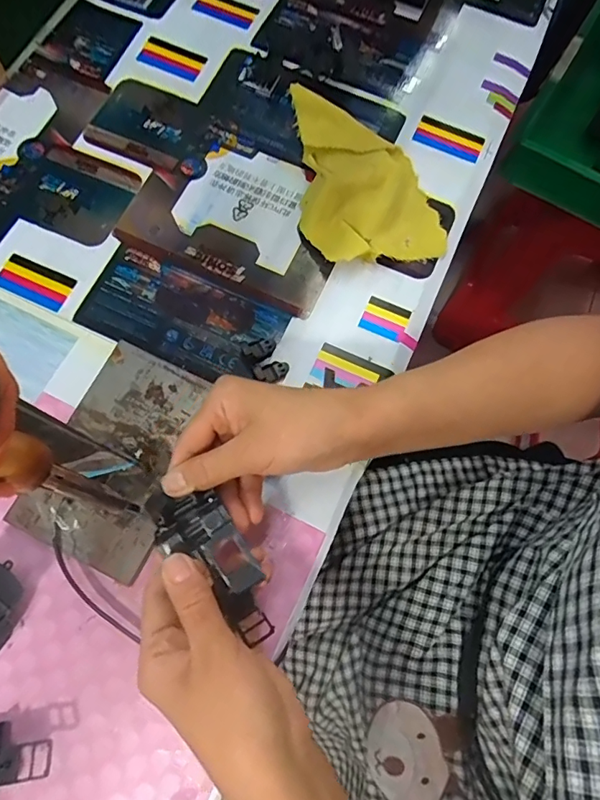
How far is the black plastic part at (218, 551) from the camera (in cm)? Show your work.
Edge pixels: (159, 490), (254, 647)
Physical span ≈ 11.0 cm
Span in the image = √((254 - 159)² + (647 - 490)²) = 184 px
Focal length ≈ 490 px
Distance = focal length × physical span / span in the image = 490 × 11.0 / 184 = 29.3 cm
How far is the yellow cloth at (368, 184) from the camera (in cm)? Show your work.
Edge pixels: (331, 103), (331, 263)
Physical span ≈ 13.9 cm
Span in the image = 263 - 103 = 160 px
Distance = focal length × physical span / span in the image = 490 × 13.9 / 160 = 42.6 cm
